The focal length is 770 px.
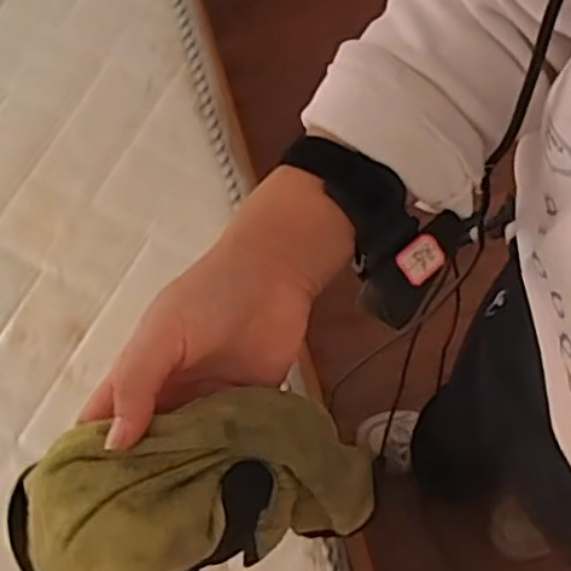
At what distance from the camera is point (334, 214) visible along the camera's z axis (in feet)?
1.268

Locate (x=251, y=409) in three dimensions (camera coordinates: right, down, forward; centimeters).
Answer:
(-1.6, 5.9, 36.7)

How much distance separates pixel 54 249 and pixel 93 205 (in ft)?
0.261

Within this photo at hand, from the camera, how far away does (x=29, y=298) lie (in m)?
1.054

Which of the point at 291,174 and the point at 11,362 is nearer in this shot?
the point at 291,174

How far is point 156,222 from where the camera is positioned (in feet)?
3.439

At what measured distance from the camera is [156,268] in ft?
3.443

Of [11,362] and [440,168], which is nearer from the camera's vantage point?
[440,168]

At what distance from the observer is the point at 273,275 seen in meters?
0.381

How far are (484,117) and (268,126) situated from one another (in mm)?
1224

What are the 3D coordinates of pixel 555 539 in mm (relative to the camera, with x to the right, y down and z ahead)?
(202, 189, 568)

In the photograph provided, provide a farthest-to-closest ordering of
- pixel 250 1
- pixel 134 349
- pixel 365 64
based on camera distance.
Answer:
1. pixel 250 1
2. pixel 365 64
3. pixel 134 349

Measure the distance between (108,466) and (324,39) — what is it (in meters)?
1.531

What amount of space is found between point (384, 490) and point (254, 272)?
1150 mm

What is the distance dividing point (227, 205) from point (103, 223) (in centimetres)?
17.5

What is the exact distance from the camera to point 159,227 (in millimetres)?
1049

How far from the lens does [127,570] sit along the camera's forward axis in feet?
1.097

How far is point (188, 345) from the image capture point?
1.184 ft

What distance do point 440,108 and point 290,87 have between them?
1.297m

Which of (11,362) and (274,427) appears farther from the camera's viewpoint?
(11,362)

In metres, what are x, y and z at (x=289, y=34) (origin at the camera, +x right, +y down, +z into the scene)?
(0.008, -0.551, 1.669)

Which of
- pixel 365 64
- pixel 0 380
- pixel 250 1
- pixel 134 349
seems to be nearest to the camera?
pixel 134 349

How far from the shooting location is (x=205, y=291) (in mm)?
364
